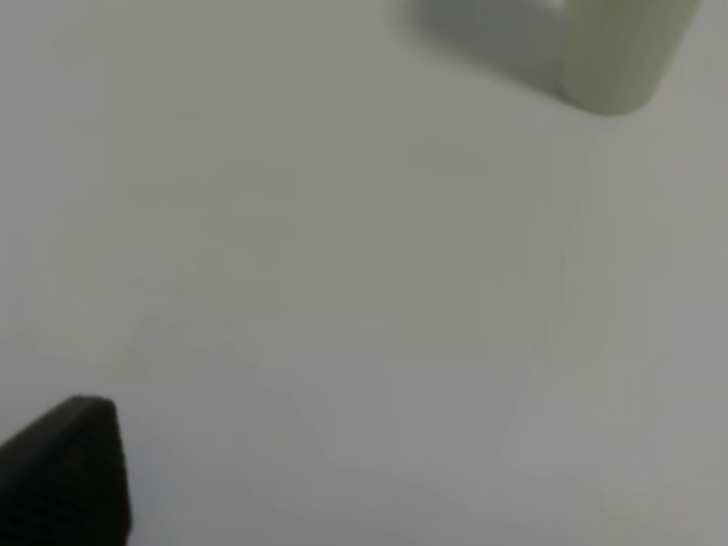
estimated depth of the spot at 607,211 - 0.370 m.
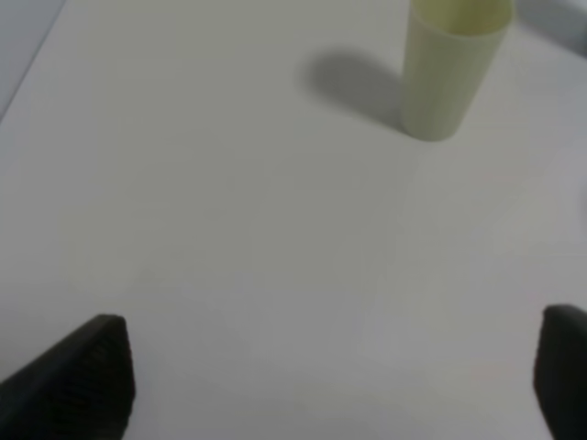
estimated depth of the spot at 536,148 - 0.402 m.
